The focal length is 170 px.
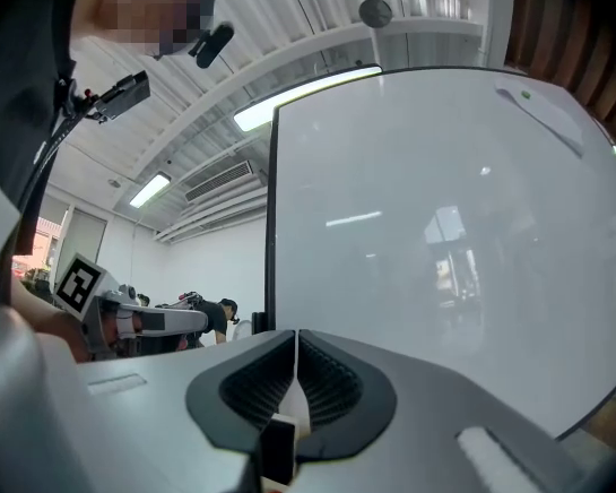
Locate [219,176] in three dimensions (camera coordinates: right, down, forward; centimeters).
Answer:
(-112.2, -89.7, 193.3)

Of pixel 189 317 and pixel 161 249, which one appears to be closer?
pixel 189 317

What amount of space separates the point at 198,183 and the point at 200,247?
1.33 m

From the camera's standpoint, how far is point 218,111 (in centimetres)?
127.3

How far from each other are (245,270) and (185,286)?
1596 mm

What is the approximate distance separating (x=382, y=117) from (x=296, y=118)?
21.2 centimetres

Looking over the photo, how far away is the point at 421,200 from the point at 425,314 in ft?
0.52

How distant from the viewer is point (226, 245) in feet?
9.04

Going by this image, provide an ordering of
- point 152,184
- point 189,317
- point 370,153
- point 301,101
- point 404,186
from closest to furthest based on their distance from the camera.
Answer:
point 189,317
point 404,186
point 370,153
point 301,101
point 152,184

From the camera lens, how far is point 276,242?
29.1cm

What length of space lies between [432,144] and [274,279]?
0.36m

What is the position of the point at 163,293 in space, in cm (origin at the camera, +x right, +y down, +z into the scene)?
(-334.5, 110.1, 312.2)

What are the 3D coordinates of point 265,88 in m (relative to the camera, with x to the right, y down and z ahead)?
(-0.356, -1.384, 1.144)

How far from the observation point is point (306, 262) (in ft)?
0.86

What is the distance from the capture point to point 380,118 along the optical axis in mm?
290

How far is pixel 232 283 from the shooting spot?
2484 millimetres

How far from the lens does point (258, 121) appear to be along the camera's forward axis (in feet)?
3.80

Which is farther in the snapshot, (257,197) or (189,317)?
(257,197)

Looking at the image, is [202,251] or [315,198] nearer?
[315,198]

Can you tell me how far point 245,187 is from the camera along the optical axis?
6.823ft

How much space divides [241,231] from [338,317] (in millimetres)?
2782

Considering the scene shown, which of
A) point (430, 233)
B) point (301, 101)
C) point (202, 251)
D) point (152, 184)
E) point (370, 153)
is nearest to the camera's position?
point (430, 233)

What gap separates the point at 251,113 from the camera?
1.09 m
